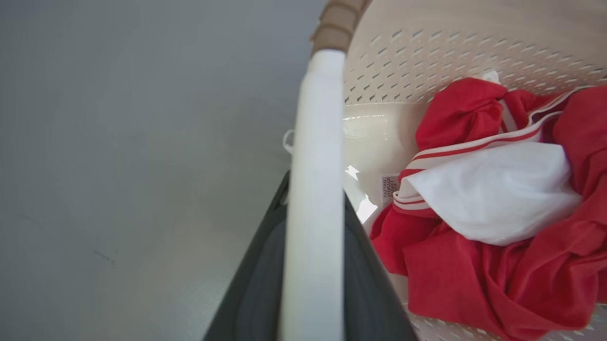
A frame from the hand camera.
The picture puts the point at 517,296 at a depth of 128 mm.
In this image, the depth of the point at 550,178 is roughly 126 mm.
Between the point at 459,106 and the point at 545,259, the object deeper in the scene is the point at 459,106.
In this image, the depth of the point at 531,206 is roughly 129 mm.
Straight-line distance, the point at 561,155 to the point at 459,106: 74 mm.
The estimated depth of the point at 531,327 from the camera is 118 mm.
